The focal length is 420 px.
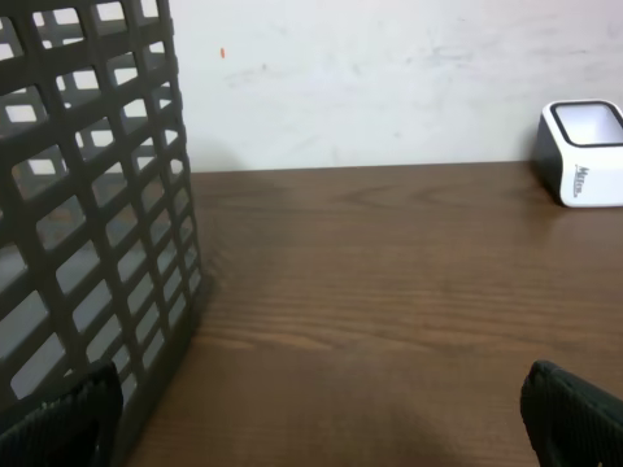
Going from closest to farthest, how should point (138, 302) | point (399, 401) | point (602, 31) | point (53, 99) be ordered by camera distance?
point (53, 99) < point (138, 302) < point (399, 401) < point (602, 31)

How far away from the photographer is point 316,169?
62.3 cm

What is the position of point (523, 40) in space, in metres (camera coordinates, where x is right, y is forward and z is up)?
(0.262, 0.511, 0.237)

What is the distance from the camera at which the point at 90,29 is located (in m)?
0.180

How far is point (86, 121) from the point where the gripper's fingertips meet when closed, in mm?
152

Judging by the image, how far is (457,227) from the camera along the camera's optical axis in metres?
0.454

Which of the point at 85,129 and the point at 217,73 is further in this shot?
the point at 217,73

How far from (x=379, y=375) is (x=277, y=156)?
1.330 feet

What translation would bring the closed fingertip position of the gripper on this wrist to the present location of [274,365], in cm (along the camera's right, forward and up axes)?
(-2.8, 21.9, -6.4)

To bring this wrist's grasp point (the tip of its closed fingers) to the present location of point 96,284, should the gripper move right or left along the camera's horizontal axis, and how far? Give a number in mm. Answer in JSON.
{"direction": "left", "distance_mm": 98}

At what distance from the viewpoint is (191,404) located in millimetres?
291

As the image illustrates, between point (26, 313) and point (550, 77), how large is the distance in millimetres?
600

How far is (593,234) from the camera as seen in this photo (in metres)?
0.423

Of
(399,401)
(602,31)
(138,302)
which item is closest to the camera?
(138,302)

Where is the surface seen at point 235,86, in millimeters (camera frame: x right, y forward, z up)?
(-104, 580, 202)

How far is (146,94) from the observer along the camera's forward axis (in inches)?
8.96

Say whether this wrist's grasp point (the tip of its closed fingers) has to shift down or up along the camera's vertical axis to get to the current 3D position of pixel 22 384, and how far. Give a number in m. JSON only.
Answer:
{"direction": "down", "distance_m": 0.024}

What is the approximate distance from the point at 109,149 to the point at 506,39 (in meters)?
0.501

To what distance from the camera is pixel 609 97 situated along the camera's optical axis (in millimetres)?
533

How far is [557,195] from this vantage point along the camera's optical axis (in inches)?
18.76

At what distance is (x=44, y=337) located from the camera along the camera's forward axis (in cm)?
16.4

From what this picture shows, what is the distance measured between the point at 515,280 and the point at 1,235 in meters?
0.370

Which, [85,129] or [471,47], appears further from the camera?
[471,47]

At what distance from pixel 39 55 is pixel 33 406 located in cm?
13.5

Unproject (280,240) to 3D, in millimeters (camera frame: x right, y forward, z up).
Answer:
(-33, 462, -8)

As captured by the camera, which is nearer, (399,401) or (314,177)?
(399,401)

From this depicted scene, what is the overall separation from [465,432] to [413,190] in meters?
0.336
